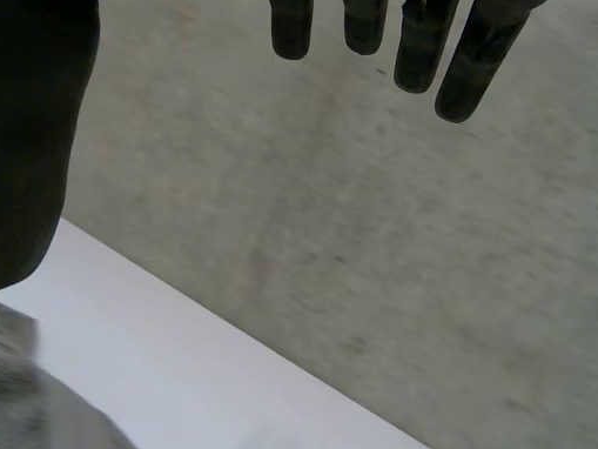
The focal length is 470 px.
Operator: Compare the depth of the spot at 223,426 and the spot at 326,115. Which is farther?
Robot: spot at 326,115
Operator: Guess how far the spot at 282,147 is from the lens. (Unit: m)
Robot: 0.685
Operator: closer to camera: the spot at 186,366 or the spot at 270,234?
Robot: spot at 186,366
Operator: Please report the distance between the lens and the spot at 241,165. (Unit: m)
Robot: 0.706
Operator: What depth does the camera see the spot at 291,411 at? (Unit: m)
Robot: 0.561
